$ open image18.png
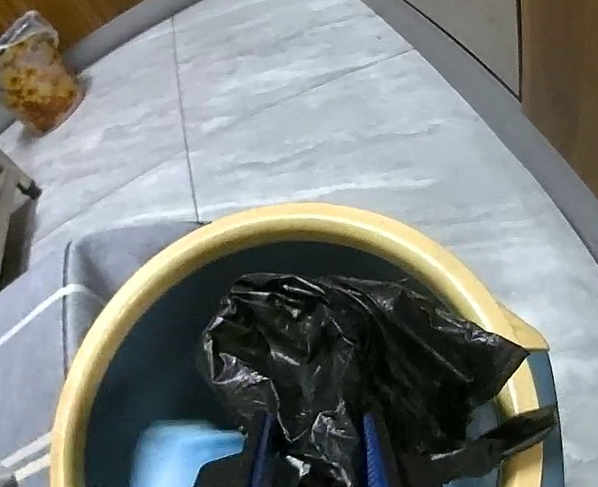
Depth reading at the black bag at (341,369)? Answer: Approximately 12.7 cm
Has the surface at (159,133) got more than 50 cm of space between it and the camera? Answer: Yes
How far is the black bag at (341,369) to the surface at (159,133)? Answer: Approximately 84.3 cm
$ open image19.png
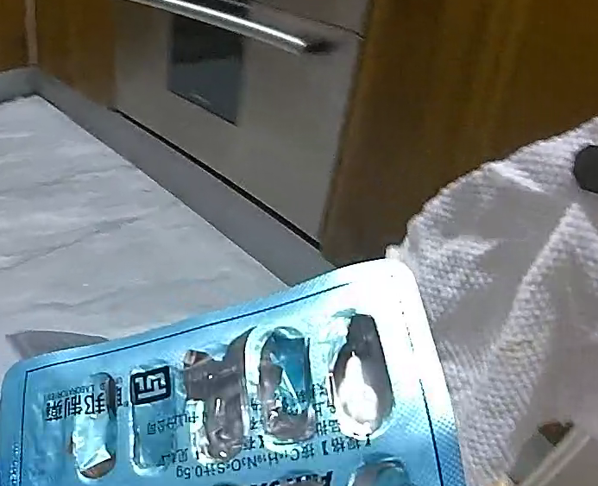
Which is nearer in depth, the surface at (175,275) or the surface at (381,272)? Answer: The surface at (381,272)
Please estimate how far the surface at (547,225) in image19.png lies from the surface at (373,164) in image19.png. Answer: Approximately 47.8 cm
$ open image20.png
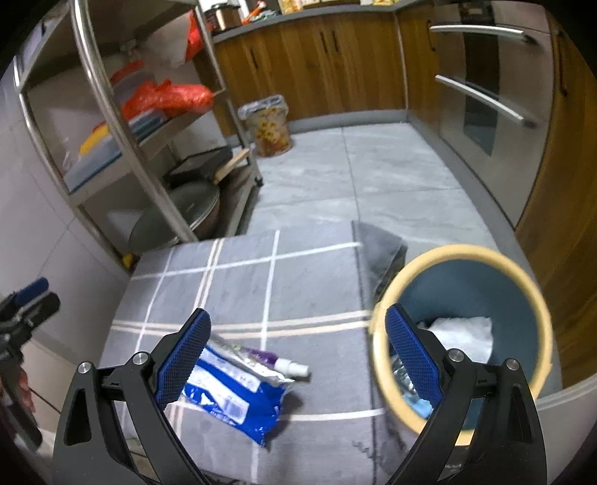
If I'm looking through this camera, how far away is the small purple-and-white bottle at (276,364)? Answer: Approximately 23.8 cm
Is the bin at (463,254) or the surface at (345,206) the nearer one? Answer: The bin at (463,254)
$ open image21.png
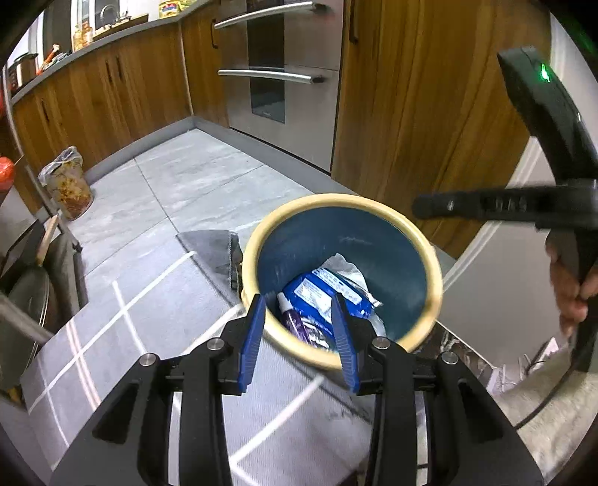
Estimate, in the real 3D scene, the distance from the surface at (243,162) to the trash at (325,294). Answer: Approximately 75.5 cm
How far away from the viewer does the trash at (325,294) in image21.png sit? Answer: Approximately 40.4 cm
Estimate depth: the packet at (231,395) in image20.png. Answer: Approximately 21.2 cm
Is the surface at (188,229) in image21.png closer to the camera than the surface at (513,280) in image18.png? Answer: No
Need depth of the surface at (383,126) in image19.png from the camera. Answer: Approximately 64.0 cm
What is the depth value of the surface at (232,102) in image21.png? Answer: Approximately 81.1 cm
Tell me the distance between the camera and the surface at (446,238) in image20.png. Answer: Approximately 59.5 cm
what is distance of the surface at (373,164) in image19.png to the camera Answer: Approximately 67.2 cm
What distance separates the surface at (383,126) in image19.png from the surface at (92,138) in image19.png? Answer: Approximately 83.8 cm
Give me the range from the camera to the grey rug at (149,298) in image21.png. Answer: Approximately 26.9 cm
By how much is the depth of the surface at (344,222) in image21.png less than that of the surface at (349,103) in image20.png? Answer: 78.8 cm
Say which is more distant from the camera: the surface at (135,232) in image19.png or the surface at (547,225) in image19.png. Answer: The surface at (135,232) in image19.png
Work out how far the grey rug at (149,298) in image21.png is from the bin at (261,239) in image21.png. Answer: Approximately 18.3 cm
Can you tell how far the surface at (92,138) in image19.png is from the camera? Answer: Approximately 121.4 cm
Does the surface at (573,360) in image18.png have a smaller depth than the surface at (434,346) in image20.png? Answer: No
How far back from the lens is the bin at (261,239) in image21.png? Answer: Approximately 30.1 cm
